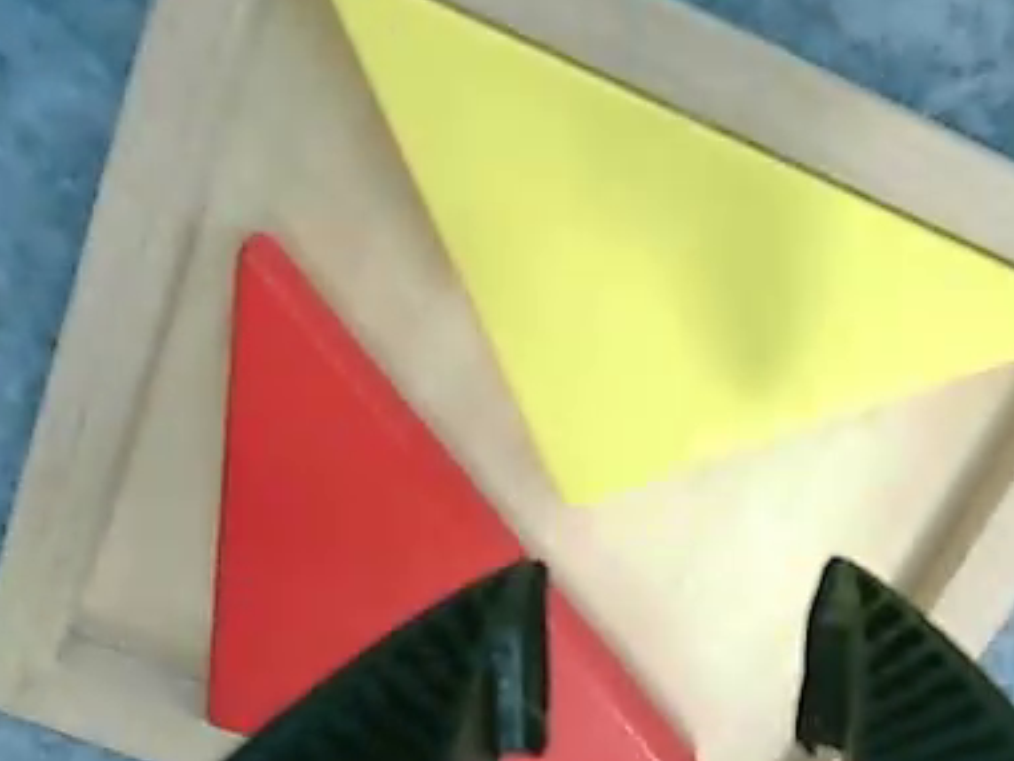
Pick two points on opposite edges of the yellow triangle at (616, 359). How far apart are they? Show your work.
True size ~ 4.6 cm
Opposite edges: (558, 488), (720, 132)
Apparent size = sqrt((720 - 558)**2 + (488 - 132)**2) = 391 px
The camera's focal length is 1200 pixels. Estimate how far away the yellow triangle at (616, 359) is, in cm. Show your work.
Depth = focal length * true size / apparent size = 1200 * 4.6 / 391 = 14.1 cm
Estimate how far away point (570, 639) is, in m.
0.157
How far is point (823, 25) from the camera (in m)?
0.134
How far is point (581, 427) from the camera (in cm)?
14.1
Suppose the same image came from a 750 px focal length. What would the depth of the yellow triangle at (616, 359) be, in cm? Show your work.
Depth = focal length * true size / apparent size = 750 * 4.6 / 391 = 8.8 cm
